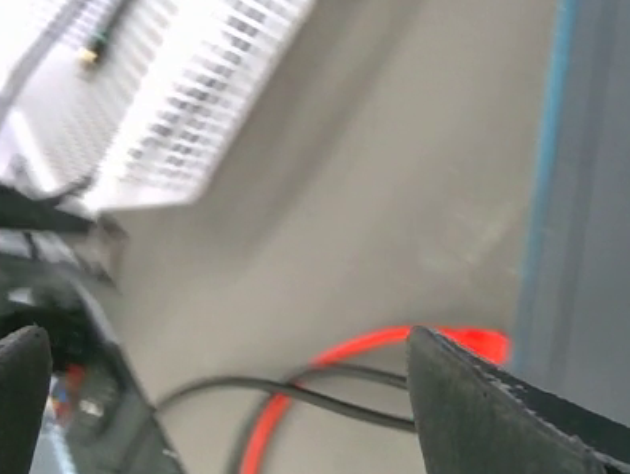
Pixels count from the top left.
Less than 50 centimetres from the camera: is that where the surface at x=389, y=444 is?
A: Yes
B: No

A

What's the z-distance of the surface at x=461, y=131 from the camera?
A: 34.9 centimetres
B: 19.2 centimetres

A

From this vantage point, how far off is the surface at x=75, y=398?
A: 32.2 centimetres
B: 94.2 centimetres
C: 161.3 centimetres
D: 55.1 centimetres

D

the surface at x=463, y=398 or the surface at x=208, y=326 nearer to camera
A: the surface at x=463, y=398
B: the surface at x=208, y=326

A

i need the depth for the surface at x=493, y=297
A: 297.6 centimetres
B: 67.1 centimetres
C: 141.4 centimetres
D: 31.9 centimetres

D

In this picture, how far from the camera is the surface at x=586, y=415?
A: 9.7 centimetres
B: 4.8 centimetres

A

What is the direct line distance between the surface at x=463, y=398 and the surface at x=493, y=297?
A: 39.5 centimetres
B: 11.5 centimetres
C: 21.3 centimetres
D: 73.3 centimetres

C

